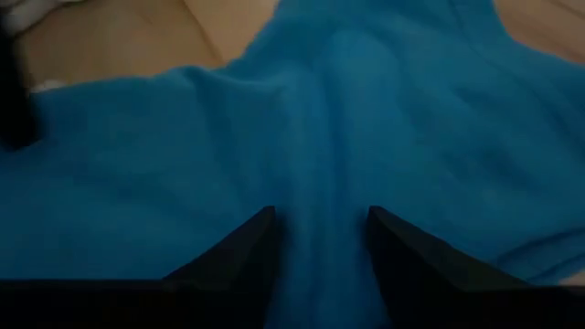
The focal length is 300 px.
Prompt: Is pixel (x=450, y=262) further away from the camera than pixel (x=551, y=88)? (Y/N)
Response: N

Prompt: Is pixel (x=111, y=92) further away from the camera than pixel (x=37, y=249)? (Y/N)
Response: Y

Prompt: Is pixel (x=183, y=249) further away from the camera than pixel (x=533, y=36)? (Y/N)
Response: N

